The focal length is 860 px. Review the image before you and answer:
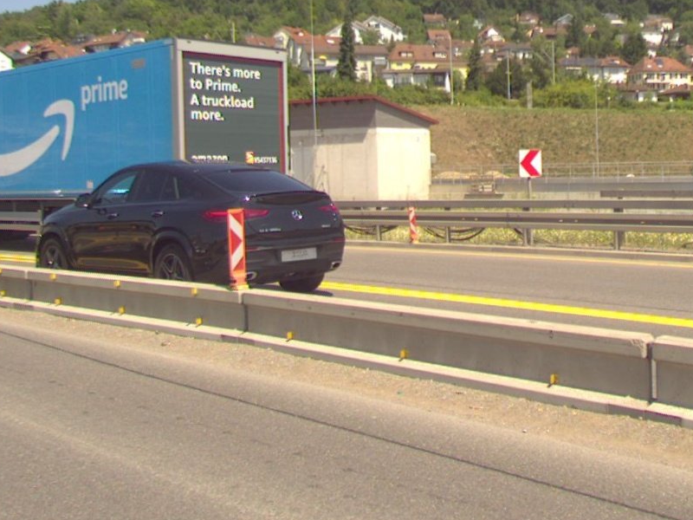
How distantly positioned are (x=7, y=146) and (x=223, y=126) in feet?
22.9

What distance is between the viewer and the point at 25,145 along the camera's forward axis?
20.0 m

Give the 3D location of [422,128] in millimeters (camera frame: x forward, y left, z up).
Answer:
(39744, -3534, 5878)

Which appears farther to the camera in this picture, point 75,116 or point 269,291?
point 75,116

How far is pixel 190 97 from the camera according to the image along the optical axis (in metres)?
15.6

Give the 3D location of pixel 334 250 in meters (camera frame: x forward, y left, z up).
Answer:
(9.47, 0.10, 0.11)

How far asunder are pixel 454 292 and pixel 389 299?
93 cm

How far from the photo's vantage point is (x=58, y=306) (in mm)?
10275

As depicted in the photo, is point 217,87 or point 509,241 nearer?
point 217,87

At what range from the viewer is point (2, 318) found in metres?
10.3

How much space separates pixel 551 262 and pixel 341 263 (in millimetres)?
4999

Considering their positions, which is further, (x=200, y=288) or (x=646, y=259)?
(x=646, y=259)

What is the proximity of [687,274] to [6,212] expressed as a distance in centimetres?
1814

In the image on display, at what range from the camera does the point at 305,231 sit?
29.9 feet

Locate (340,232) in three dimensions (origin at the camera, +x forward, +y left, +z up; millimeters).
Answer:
(9454, 49, 287)

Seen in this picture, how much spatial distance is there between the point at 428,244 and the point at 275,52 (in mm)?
4630

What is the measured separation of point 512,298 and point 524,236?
7.53m

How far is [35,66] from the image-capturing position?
19.5m

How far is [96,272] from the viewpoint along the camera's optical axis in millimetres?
11499

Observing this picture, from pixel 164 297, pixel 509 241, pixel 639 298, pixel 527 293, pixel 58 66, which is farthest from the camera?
pixel 58 66

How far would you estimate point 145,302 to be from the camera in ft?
29.1

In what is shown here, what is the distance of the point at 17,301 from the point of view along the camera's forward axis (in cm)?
1093

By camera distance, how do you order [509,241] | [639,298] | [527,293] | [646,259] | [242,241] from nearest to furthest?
[242,241] → [639,298] → [527,293] → [646,259] → [509,241]
